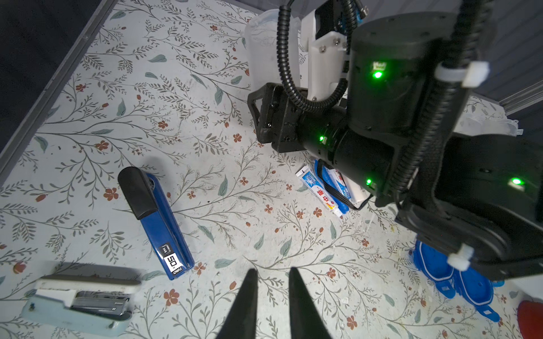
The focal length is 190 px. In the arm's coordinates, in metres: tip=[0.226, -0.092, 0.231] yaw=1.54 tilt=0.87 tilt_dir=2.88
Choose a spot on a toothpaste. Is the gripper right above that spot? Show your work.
Toothpaste: at (306, 175)
Going straight down, the gripper lands at: (233, 257)
Error right in the image ≈ 0.125 m
Error up in the image ≈ 0.132 m
Image right, in the arm's axes = (cos(yaw), sin(yaw)) = (cos(1.54), sin(1.54)) = (0.031, 1.000)
Image up, in the arm's axes = (-sin(yaw), cos(yaw)) = (-1.000, 0.031)
Move = error right × image right + error up × image up = 0.125 × (0.031, 1.000) + 0.132 × (-1.000, 0.031) = (-0.128, 0.129) m
New position = tip + move = (0.226, -0.092) + (-0.128, 0.129) = (0.098, 0.037) m
Length of the move = √((-0.128)² + 0.129²) = 0.182 m
Lined up (within 0.02 m)? 0.182 ≥ 0.02, so no
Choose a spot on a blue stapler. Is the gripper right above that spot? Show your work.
Blue stapler: at (140, 186)
Going straight down, the gripper lands at: (233, 257)
Error right in the image ≈ -0.127 m
Error up in the image ≈ 0.081 m
Image right, in the arm's axes = (cos(yaw), sin(yaw)) = (cos(1.54), sin(1.54)) = (0.031, 1.000)
Image up, in the arm's axes = (-sin(yaw), cos(yaw)) = (-1.000, 0.031)
Move = error right × image right + error up × image up = -0.127 × (0.031, 1.000) + 0.081 × (-1.000, 0.031) = (-0.085, -0.124) m
New position = tip + move = (0.226, -0.092) + (-0.085, -0.124) = (0.141, -0.216) m
Length of the move = √((-0.085)² + (-0.124)²) = 0.150 m
Lined up (within 0.02 m)? 0.150 ≥ 0.02, so no
